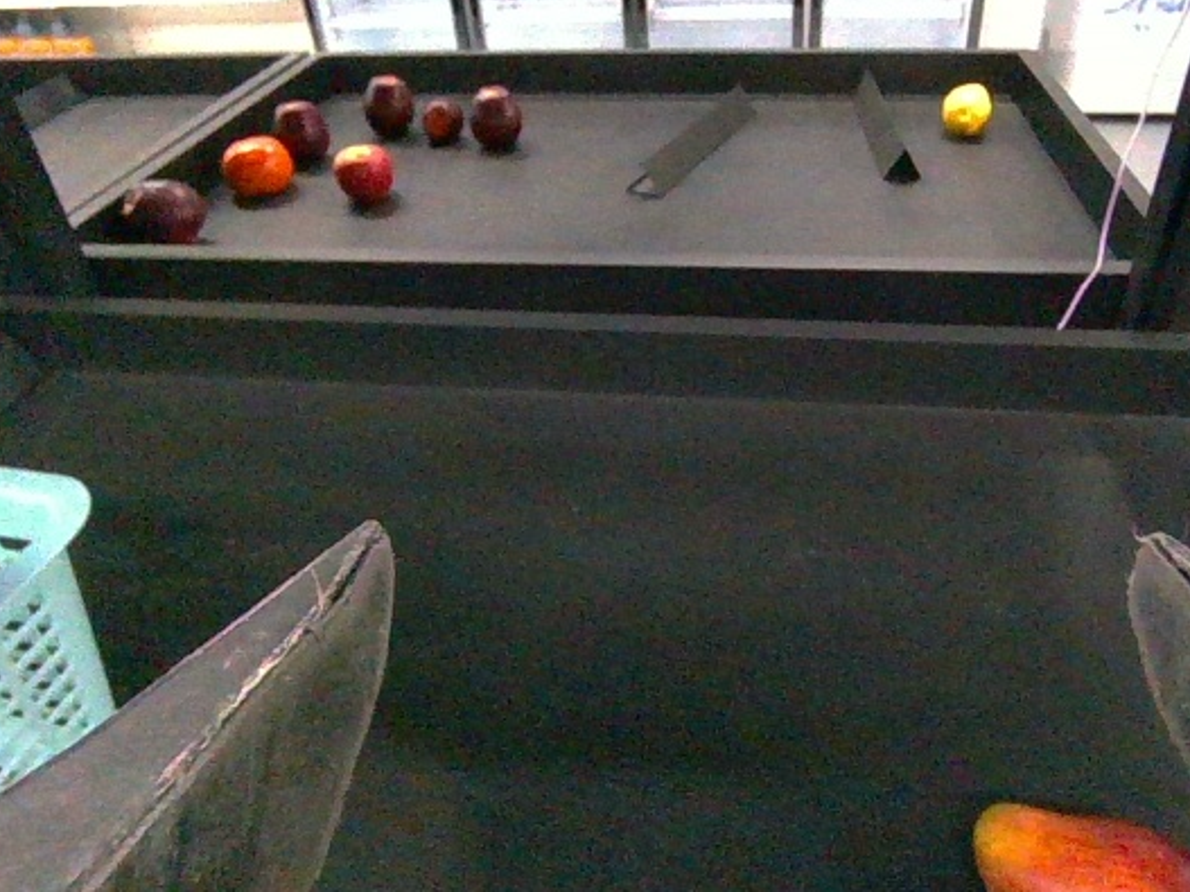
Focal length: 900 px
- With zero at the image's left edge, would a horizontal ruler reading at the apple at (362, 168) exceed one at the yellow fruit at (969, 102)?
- no
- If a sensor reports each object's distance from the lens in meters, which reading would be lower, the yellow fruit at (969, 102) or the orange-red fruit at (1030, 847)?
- the orange-red fruit
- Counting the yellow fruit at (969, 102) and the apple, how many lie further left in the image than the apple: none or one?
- none
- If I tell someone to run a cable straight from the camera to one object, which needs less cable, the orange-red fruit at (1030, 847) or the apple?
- the orange-red fruit
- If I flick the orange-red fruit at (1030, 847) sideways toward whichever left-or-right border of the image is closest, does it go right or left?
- right
